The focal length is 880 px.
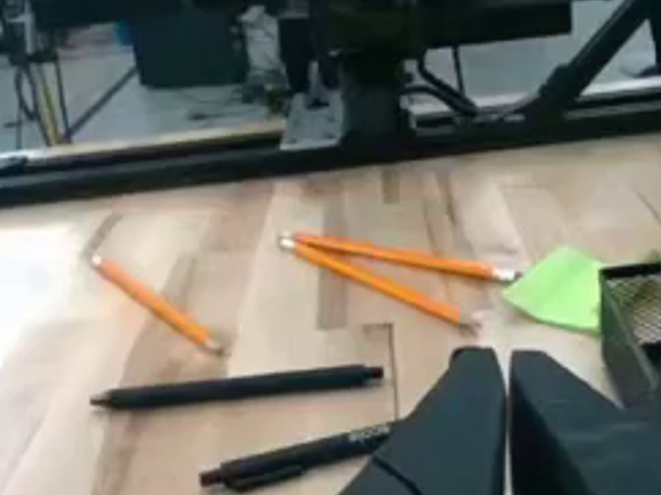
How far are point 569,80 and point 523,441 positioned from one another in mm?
592

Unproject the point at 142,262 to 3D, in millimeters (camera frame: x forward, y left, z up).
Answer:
(518, 105, -8)

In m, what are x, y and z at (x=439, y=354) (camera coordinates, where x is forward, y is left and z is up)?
(0.396, -0.050, -0.048)

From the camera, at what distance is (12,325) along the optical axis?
47.0 centimetres

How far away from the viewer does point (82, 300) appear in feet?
1.59

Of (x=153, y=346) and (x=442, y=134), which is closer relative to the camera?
(x=153, y=346)

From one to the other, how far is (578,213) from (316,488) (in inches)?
10.08

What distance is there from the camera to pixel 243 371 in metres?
0.40

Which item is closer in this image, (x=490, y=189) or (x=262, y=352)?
(x=262, y=352)

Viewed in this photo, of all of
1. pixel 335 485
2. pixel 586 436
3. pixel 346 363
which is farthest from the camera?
pixel 346 363

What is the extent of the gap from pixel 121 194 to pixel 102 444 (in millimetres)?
288

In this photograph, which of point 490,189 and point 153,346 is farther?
point 490,189

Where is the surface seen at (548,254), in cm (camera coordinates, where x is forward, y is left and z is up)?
(46.5, -11.8, -0.4)

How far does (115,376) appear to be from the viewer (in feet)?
1.36

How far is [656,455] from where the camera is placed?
7.3 centimetres

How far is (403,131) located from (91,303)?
0.849 feet

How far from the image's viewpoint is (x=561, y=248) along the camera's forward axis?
466 millimetres

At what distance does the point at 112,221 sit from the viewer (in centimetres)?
57.7

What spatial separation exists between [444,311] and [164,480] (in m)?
0.15

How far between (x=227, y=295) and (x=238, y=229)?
79 mm

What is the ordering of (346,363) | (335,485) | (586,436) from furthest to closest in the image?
(346,363) > (335,485) > (586,436)

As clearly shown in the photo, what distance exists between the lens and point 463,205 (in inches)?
21.11

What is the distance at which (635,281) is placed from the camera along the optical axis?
380 mm
